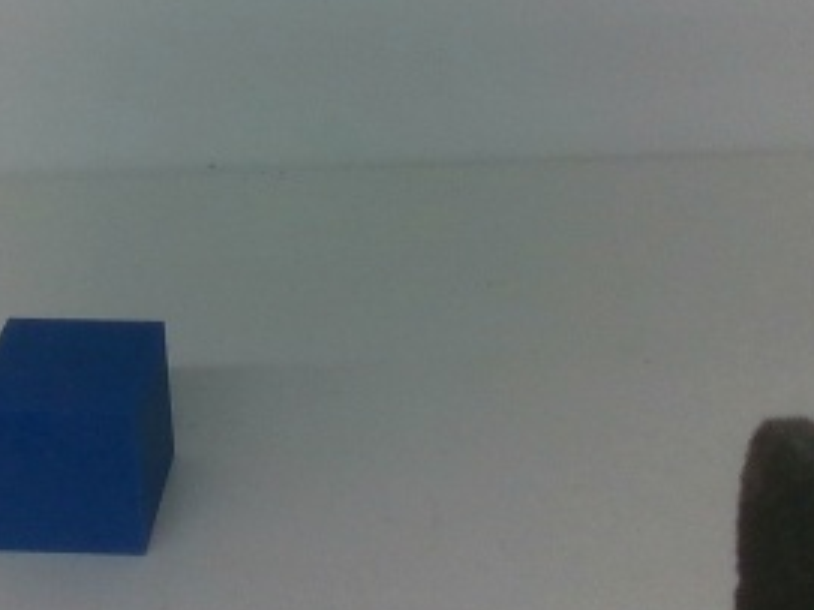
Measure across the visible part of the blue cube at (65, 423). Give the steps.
Real size ≈ 6.9 cm
Edges: (62, 552), (69, 320)
Size in pixels = √((69 − 62)² + (552 − 320)²) = 232 px
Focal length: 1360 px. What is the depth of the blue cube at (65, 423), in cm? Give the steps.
Depth = focal length × real size / size in pixels = 1360 × 6.9 / 232 = 40.4 cm
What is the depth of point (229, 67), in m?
0.624
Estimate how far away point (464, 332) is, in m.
0.512
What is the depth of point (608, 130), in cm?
63.8
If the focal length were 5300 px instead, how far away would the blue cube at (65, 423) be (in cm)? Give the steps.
Depth = focal length × real size / size in pixels = 5300 × 6.9 / 232 = 157.6 cm
